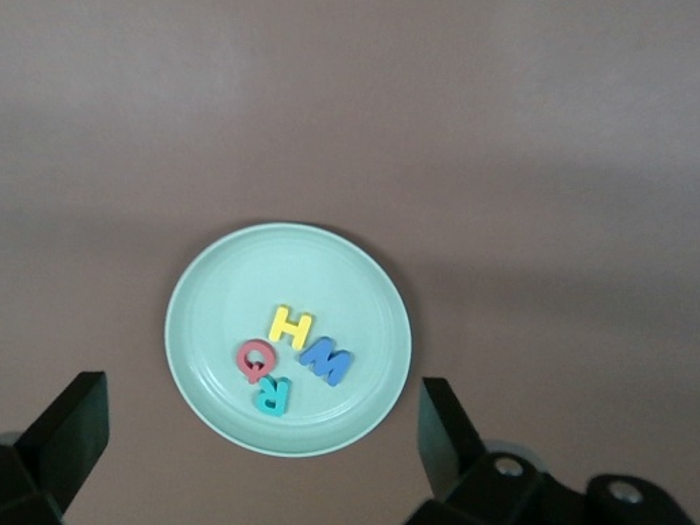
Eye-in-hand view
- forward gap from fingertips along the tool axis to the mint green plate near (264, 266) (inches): 11.0
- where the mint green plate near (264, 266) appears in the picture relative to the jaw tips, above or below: above
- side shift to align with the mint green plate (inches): left: 0.7
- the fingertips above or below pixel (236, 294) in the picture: below
